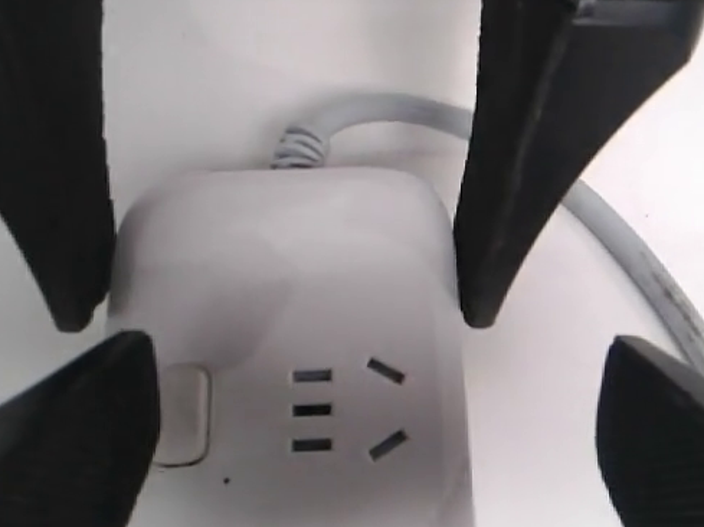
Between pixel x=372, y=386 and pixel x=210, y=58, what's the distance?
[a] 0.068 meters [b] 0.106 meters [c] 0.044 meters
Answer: b
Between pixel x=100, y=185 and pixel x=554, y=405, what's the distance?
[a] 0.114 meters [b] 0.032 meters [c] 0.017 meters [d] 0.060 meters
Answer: a
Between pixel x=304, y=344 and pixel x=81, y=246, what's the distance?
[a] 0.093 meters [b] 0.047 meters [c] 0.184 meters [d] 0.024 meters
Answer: b
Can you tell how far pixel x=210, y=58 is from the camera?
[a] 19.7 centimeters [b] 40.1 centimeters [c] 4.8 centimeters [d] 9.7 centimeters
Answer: a
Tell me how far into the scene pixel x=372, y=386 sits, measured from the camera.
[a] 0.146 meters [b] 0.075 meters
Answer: a
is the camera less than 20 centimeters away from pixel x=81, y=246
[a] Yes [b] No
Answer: a
